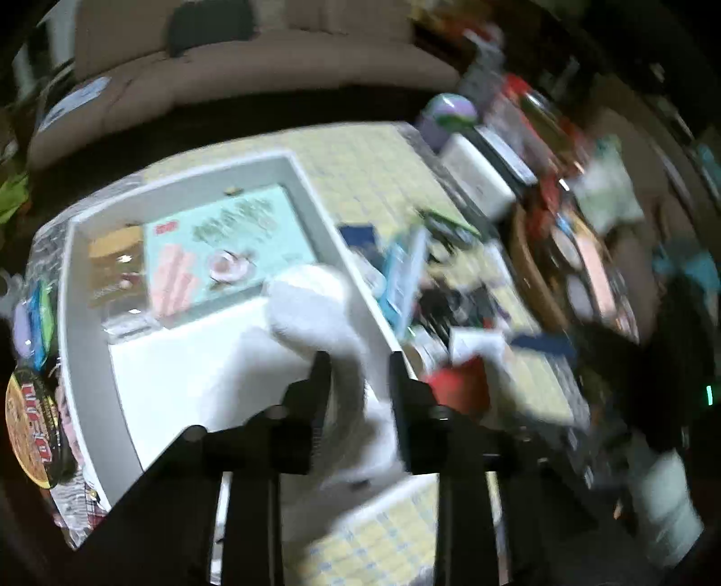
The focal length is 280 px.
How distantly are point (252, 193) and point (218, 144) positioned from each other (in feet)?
0.666

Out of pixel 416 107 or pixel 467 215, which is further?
pixel 416 107

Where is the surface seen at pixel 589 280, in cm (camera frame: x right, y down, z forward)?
(42.8, -1.9, 38.4)

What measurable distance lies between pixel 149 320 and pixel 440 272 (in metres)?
0.404

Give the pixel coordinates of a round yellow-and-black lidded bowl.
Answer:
[32, 424]

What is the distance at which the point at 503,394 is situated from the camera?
0.357 meters

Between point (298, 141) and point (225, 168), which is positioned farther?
point (298, 141)

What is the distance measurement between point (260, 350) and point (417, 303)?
0.207m

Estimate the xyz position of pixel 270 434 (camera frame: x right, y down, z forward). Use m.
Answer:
(-0.028, 0.045, 0.076)

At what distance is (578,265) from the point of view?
373mm

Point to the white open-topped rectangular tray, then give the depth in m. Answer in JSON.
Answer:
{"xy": [306, 197], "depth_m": 0.303}

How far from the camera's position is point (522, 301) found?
43.4cm

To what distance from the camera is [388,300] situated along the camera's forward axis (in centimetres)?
31.7

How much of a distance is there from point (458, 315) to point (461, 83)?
133.9 cm

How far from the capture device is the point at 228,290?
0.276m

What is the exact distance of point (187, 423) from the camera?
0.789 feet

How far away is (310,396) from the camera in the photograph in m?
0.096

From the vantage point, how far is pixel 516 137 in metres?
0.440

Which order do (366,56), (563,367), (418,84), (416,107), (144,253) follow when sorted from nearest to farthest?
(144,253) → (563,367) → (366,56) → (418,84) → (416,107)
